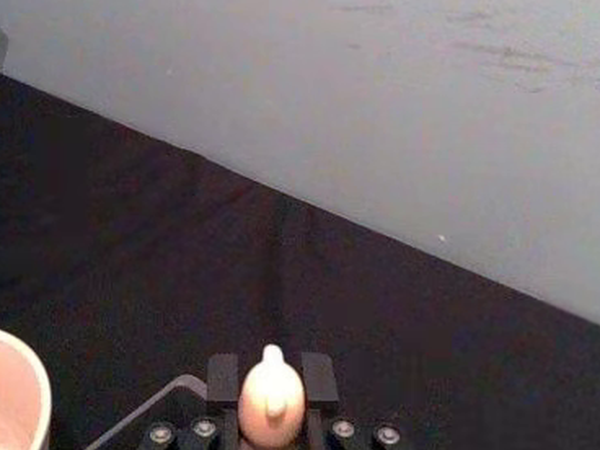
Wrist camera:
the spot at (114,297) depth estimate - 44.2 centimetres
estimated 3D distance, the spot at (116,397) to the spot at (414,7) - 30.2 centimetres
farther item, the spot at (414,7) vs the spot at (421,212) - the spot at (421,212)
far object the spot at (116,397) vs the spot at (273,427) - the spot at (116,397)
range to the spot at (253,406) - 14.8 centimetres
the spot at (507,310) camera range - 43.6 centimetres
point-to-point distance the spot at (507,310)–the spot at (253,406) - 32.3 centimetres
